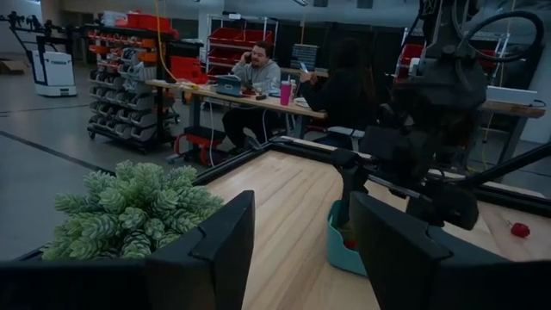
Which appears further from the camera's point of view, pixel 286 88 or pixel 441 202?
pixel 286 88

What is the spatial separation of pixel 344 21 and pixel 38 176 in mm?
4418

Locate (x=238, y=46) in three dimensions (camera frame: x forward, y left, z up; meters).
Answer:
(4.263, 0.604, 1.713)

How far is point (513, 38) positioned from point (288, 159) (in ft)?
14.919

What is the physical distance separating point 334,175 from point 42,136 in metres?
3.634

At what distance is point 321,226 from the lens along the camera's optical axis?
1.534 feet

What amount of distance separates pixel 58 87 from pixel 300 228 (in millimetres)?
5230

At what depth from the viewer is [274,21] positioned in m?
4.528

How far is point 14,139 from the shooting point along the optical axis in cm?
292.5

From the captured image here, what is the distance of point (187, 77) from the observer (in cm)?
300.2

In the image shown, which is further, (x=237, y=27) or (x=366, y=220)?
(x=237, y=27)

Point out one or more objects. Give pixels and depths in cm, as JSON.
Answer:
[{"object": "table", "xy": [294, 107], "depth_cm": 227.3}]

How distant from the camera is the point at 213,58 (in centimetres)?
429.1

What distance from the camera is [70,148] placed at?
2.852 meters

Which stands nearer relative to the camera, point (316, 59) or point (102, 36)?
point (102, 36)

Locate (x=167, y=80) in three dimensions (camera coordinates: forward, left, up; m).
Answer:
(3.004, 1.190, 0.836)

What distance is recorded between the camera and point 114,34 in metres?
2.942

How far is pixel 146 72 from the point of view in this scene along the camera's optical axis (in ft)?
9.630
